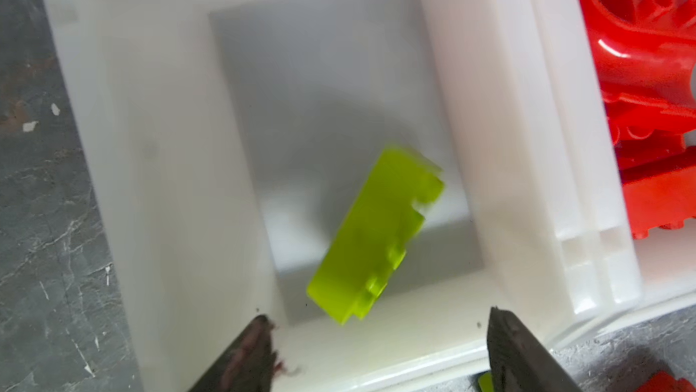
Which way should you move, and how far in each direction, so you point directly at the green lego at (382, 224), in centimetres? 0.0 cm left / 0.9 cm up
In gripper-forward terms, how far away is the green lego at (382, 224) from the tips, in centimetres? 3.7 cm
